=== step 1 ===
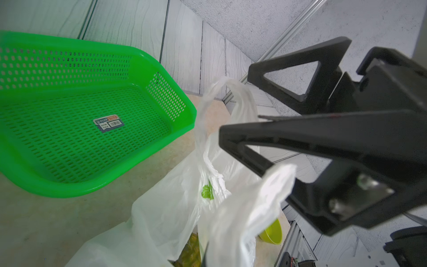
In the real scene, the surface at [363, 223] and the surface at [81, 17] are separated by 53.6 cm, point to point.
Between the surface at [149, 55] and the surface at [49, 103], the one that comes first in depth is the surface at [49, 103].
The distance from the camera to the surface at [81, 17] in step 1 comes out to 33.0 cm.
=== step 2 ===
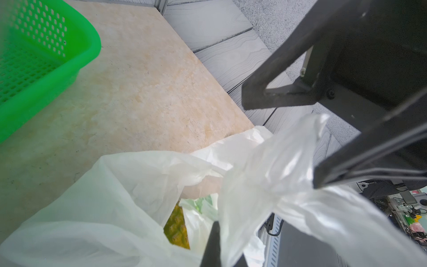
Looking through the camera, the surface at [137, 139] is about 31.2 cm away.
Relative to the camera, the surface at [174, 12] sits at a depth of 58.1 cm.
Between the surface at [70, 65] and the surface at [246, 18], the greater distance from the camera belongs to the surface at [246, 18].
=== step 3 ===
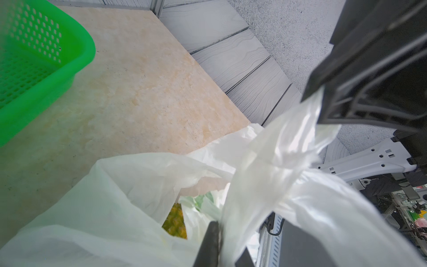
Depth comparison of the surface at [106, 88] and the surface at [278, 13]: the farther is the surface at [278, 13].
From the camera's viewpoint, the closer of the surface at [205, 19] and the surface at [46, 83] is the surface at [46, 83].
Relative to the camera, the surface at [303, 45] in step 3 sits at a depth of 54.9 cm.
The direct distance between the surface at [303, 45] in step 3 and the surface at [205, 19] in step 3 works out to 37.8 cm.
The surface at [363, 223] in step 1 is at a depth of 6.6 cm.
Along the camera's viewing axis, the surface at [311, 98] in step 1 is 13.6 cm out.
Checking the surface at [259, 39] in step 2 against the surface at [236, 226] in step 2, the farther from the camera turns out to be the surface at [259, 39] in step 2.
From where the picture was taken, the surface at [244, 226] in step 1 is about 7.5 cm away.
